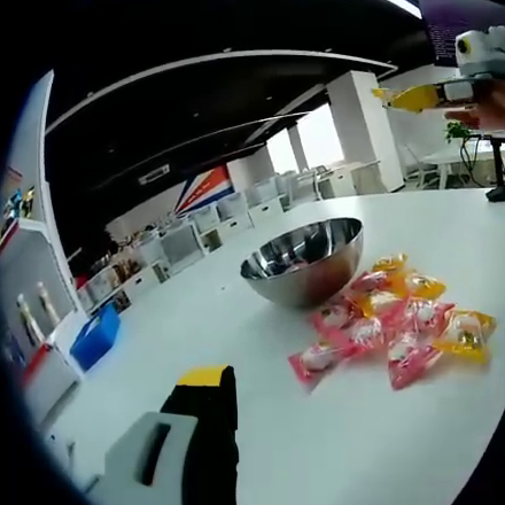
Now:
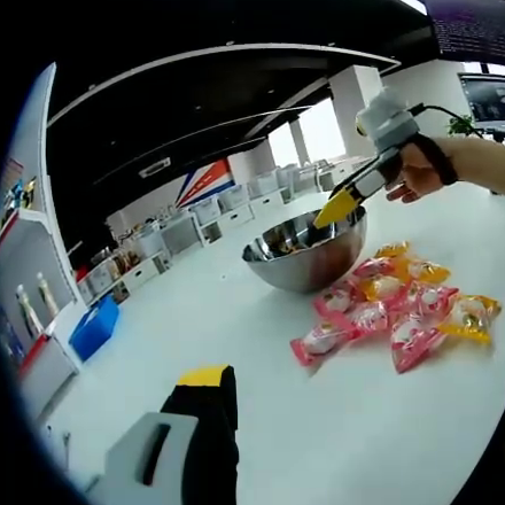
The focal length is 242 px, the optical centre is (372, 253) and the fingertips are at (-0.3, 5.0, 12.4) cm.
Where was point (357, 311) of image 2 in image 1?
[354, 327]
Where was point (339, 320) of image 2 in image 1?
[336, 336]
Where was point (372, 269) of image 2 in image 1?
[369, 283]
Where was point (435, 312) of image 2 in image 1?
[431, 329]
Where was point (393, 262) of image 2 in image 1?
[389, 276]
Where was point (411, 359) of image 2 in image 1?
[407, 377]
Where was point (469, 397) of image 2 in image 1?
[464, 414]
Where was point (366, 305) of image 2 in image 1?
[363, 322]
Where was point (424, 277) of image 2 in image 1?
[420, 292]
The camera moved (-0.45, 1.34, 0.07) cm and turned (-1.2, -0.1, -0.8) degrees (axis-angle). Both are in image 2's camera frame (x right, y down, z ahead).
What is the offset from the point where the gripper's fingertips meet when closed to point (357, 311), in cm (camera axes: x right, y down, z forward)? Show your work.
In image 1: (354, 327)
Lens distortion: too large to triangulate
Estimated depth ≈ 25.8 cm
Right of the camera = (x − centre x) × depth / focal length = (357 − 372) × 25.8 / 242 = -1.6 cm
Down from the camera = (y − centre y) × depth / focal length = (311 − 253) × 25.8 / 242 = 6.2 cm
Offset = (right, down, depth) − fingertips = (-1.6, 6.2, 25.8) − (-0.3, 5.0, 12.4) = (-1.3, 1.2, 13.4) cm
Would the fingertips close on that exact spot? no
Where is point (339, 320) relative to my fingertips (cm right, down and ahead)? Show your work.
In image 1: (336, 336)
Lens distortion: too large to triangulate
Estimated depth ≈ 25.1 cm
Right of the camera ≈ -3.6 cm
Down from the camera ≈ 7.2 cm
Offset = (right, down, depth) − fingertips = (-3.6, 7.2, 25.1) − (-0.3, 5.0, 12.4) = (-3.3, 2.2, 12.7) cm
Would the fingertips close on that exact spot? no
